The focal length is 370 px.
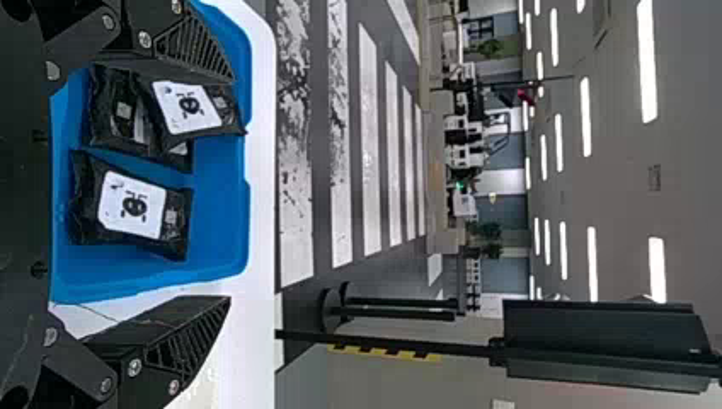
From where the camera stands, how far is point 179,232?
0.418 meters

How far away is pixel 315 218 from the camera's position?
8.282 ft

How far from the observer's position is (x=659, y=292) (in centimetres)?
351.0

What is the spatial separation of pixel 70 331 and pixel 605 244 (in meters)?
5.992

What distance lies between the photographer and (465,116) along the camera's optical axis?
917.6 cm

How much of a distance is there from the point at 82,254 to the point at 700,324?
1.914 meters

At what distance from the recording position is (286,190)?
7.163ft

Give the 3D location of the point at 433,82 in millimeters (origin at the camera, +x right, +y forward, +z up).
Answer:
(1359, 6962, 2282)

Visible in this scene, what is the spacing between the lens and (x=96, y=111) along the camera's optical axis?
34.6 cm

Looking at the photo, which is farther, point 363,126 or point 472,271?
point 472,271

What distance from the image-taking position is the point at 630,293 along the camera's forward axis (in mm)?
4240

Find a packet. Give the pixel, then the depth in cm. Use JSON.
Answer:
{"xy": [131, 205], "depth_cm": 36.6}

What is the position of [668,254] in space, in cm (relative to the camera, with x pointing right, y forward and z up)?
(286.6, 340.8, -48.3)

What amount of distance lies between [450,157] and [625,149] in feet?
17.258

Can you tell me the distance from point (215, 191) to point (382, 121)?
3820mm

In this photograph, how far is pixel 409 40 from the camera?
19.479 ft

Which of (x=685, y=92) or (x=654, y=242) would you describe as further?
(x=654, y=242)

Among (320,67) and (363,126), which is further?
(363,126)
